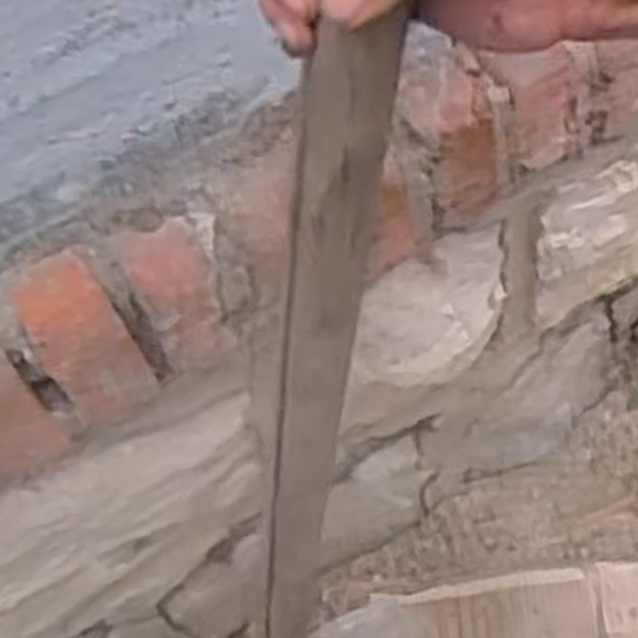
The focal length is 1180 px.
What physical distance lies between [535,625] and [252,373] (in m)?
0.482

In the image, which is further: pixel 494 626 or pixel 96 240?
pixel 494 626

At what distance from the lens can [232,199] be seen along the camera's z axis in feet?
2.704

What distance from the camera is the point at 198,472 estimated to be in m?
1.013

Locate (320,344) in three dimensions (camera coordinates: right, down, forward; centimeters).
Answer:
(0.1, 1.2, 55.4)

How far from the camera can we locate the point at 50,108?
0.739m

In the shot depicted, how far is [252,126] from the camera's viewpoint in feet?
2.748

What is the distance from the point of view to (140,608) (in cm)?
113.3

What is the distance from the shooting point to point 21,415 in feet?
2.669

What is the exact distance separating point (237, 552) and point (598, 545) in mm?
408

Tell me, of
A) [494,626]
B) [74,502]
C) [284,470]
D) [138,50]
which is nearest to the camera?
[284,470]

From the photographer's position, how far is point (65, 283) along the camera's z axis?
813mm

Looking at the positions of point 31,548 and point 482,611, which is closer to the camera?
point 31,548

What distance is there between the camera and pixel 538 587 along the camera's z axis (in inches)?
48.93

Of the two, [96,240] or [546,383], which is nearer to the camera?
[96,240]

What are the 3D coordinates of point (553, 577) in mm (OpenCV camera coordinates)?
(255, 282, 1250)

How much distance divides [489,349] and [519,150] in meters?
0.289

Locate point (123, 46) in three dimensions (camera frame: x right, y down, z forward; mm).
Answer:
(-115, -161, 733)

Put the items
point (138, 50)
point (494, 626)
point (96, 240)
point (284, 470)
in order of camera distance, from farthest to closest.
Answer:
point (494, 626)
point (96, 240)
point (138, 50)
point (284, 470)

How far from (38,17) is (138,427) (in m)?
0.339

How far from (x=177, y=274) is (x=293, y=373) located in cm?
25.6

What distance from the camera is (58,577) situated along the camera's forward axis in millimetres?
1023

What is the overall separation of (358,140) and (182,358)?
428mm
